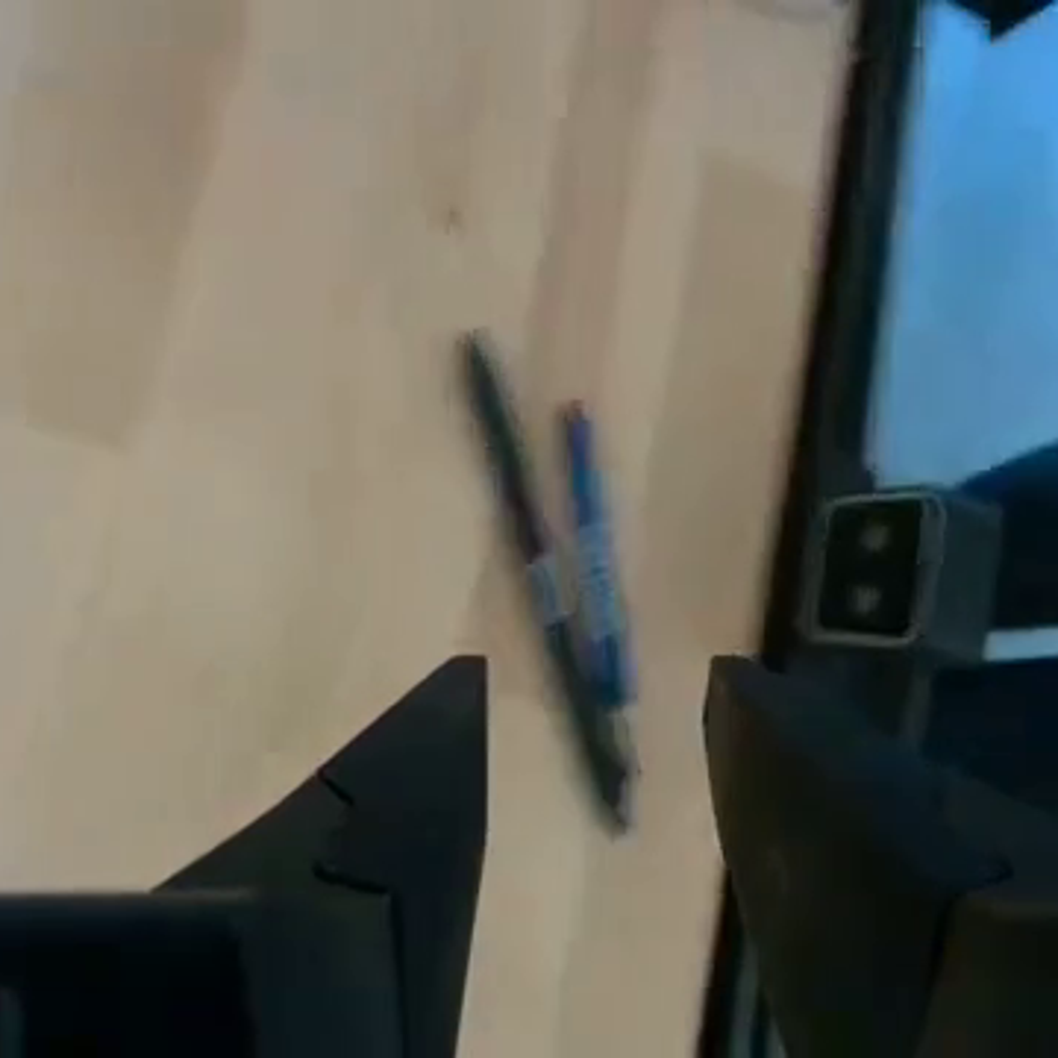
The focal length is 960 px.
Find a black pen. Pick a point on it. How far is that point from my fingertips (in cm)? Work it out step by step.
Where the fingertips would meet: pixel (593, 704), depth ≈ 11.0 cm
Black pen: pixel (598, 724), depth ≈ 26.4 cm
Ahead = object depth - fingertip depth = 26.4 - 11.0 = 15.4 cm
Right of the fingertips ≈ 1.6 cm
Down from the fingertips ≈ 3.3 cm
Straight-line distance = √(ahead² + right² + down²) = √(15.4² + 1.6² + 3.3²) = 15.8 cm
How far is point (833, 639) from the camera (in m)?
0.272
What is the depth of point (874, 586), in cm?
26.4
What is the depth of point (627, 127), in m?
0.291
